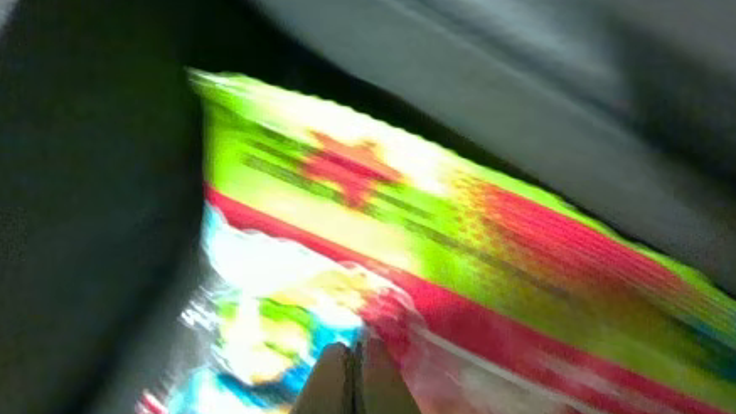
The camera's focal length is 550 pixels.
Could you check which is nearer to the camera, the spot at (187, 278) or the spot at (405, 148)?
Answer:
spot at (405, 148)
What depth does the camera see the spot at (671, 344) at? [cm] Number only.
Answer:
10.2
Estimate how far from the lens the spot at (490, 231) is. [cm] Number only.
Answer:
10.2
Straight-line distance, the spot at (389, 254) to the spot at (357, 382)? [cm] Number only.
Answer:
3.0
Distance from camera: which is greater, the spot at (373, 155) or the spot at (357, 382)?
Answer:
spot at (373, 155)
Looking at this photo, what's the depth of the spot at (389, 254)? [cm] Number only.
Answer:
10.3
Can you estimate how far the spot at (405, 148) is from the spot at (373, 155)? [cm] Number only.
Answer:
0.6
